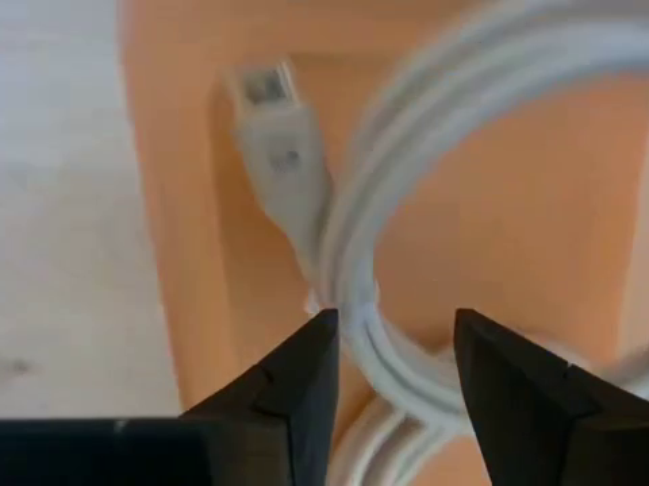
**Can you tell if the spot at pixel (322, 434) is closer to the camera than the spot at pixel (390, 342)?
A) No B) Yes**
B) Yes

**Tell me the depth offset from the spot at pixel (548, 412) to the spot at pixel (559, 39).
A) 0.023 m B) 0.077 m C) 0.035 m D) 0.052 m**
C) 0.035 m

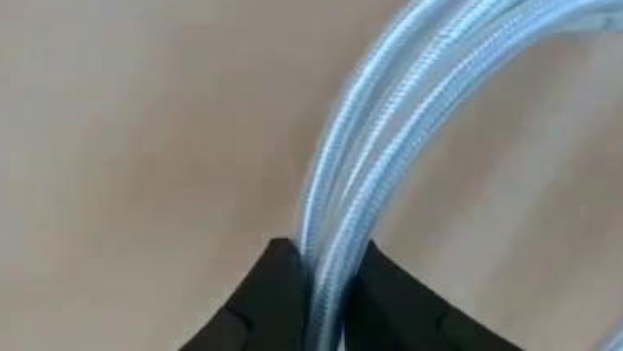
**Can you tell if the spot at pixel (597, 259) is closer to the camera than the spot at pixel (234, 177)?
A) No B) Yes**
A) No

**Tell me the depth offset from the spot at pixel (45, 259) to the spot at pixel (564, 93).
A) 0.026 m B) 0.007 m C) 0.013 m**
A) 0.026 m

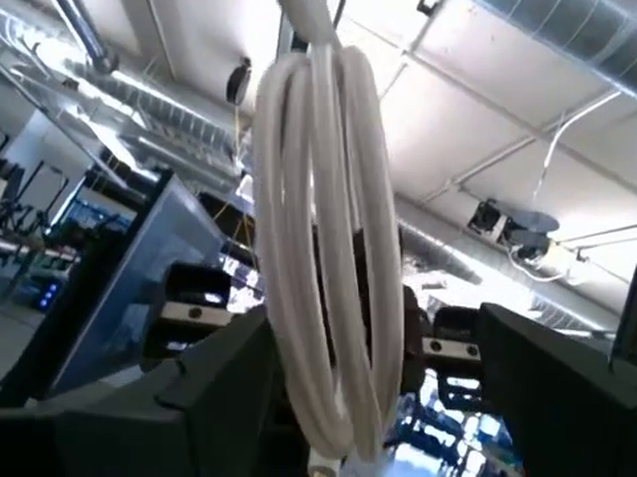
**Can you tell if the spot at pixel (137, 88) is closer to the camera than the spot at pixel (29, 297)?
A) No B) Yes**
B) Yes

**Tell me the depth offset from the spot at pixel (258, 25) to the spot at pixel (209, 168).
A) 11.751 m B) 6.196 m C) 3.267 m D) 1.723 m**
D) 1.723 m

